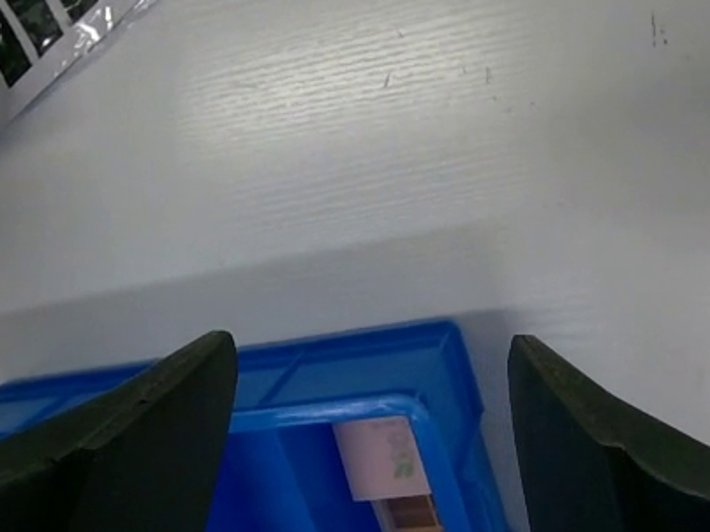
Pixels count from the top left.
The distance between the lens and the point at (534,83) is 29.5 cm.
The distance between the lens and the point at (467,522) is 29.2 cm.
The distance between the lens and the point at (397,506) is 38.9 cm.
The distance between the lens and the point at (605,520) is 7.8 cm.
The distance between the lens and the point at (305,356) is 36.5 cm.
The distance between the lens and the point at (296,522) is 43.2 cm.
